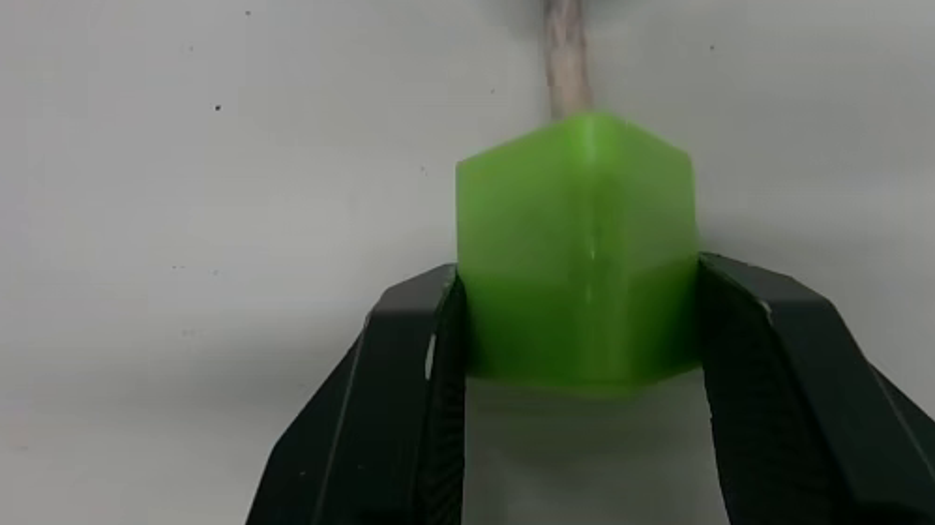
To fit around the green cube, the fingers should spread 3.0 centimeters.
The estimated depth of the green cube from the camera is 7.8 centimeters.
